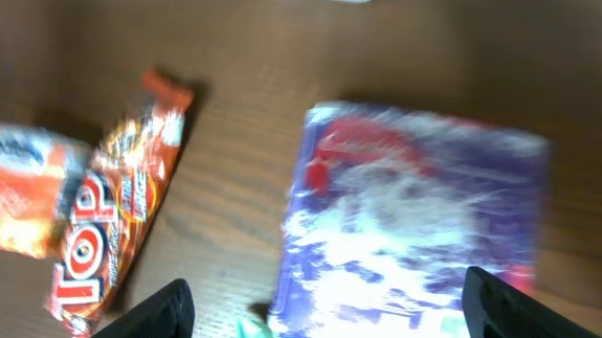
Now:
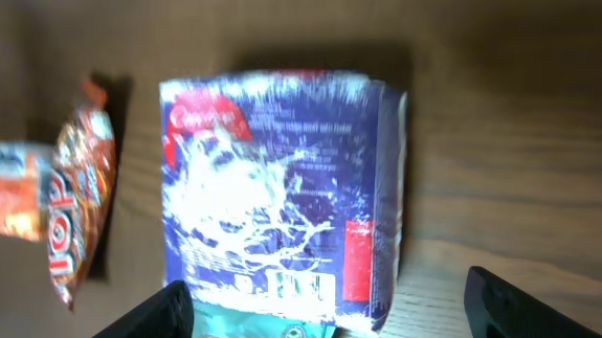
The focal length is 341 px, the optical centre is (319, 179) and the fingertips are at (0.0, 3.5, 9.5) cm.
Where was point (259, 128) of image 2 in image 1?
[436, 166]
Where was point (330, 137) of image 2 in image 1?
[506, 186]
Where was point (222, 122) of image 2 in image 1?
[396, 155]
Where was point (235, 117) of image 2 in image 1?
[411, 152]
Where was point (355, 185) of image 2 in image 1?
[523, 233]
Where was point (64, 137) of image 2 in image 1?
[119, 135]
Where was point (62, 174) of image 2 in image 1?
[101, 178]
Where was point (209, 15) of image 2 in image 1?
[317, 42]
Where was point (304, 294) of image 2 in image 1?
out of view
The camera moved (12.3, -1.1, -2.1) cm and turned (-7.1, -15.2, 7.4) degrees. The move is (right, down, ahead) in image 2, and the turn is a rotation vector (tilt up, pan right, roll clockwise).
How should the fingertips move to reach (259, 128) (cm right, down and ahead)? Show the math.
Same point in image 1: (436, 166)
Lens distortion: small
Without the rotation = (436, 166) rotated by (7.1, 15.2, -7.4) degrees = (547, 94)
Disparity in x = 547 - 259 = 288 px
Pixels from centre = 547 - 319 = 228 px
Depth = (focal length * move right - pixels from centre * move ahead) / disparity = (341 * 12.3 - 228 * (-2.1)) / 288 = (4194.3 - (-478.8)) / 288 = 4673.1 / 288 = 16.2 cm
Right of the camera = (x - centre x) * depth / focal length = (259 - 319) * 16.2 / 341 = -2.9 cm
Down from the camera = (y - centre y) * depth / focal length = (128 - 179) * 16.2 / 341 = -2.4 cm
Offset = (right, down, depth) - fingertips = (-2.9, -2.4, 16.2) - (0.0, 3.5, 9.5) = (-2.9, -5.9, 6.7) cm
Between the fingers? no
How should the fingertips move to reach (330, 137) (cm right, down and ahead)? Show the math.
Same point in image 1: (506, 186)
Lens distortion: small
Without the rotation = (506, 186) rotated by (7.1, 15.2, -7.4) degrees = (647, 104)
Disparity in x = 647 - 330 = 317 px
Pixels from centre = 647 - 319 = 328 px
Depth = (focal length * move right - pixels from centre * move ahead) / disparity = (341 * 12.3 - 328 * (-2.1)) / 317 = (4194.3 - (-688.8)) / 317 = 4883.1 / 317 = 15.4 cm
Right of the camera = (x - centre x) * depth / focal length = (330 - 319) * 15.4 / 341 = 0.5 cm
Down from the camera = (y - centre y) * depth / focal length = (137 - 179) * 15.4 / 341 = -1.9 cm
Offset = (right, down, depth) - fingertips = (0.5, -1.9, 15.4) - (0.0, 3.5, 9.5) = (0.5, -5.4, 5.9) cm
Between the fingers? no
